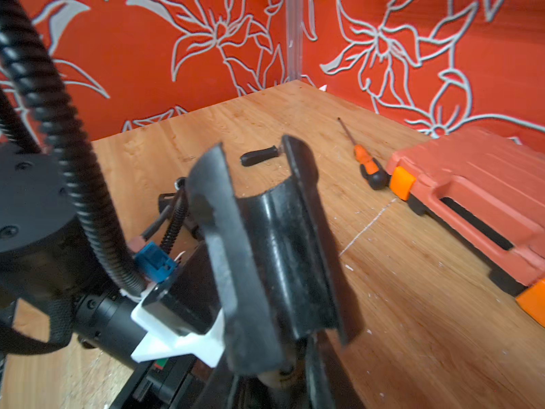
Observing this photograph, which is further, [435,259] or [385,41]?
[385,41]

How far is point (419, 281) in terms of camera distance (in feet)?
0.87

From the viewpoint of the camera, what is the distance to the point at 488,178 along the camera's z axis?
11.52 inches

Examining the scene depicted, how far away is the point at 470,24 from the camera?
0.38 meters

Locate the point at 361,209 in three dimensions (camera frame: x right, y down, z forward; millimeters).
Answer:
(137, 7, 350)

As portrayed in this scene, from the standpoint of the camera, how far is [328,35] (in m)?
0.64

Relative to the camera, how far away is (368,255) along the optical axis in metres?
0.29

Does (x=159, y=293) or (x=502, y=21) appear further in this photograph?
(x=502, y=21)

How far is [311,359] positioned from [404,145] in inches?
19.66

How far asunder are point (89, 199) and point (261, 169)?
375 mm

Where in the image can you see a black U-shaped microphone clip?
(270, 241)

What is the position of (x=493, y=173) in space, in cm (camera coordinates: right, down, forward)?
(29.8, -3.9, 29.7)

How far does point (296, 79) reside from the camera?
783 millimetres

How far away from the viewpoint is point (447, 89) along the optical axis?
0.45 m

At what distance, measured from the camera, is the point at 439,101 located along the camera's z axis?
469 mm

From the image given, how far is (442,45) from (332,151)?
0.28 meters

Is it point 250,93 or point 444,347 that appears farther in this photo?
point 250,93

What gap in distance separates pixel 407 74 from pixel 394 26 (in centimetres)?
9.9
